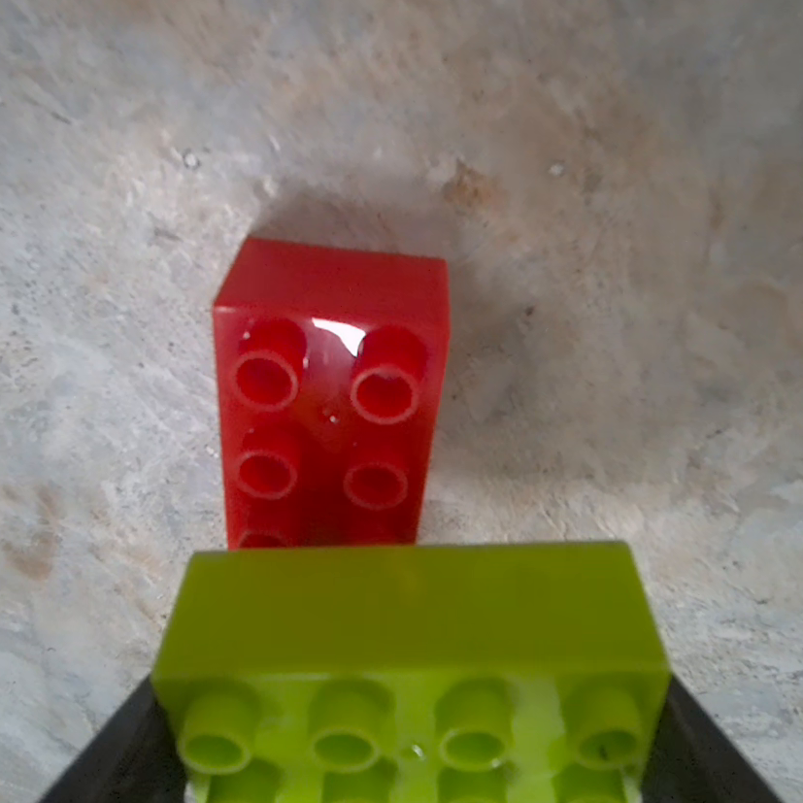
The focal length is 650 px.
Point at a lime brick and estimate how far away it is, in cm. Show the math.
Position in the image: (371, 681)
Edge pixels: (157, 694), (666, 686)
Size in pixels = sqrt((666 - 157)**2 + (694 - 686)**2) = 509 px
Physical size ~ 6.2 cm
Distance = focal length * physical size / size in pixels = 650 * 6.2 / 509 = 7.9 cm
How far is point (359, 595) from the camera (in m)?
0.09
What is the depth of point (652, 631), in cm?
8.3
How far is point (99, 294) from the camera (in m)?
0.11
